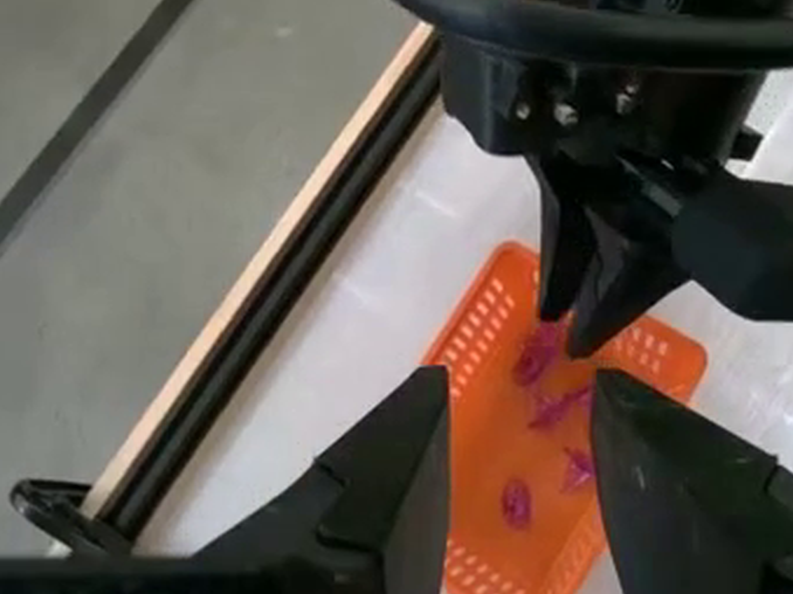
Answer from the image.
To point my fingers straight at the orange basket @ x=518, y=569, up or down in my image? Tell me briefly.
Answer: Move down in the image.
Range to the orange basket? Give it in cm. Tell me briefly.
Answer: Roughly 37.7 cm from the viewpoint.
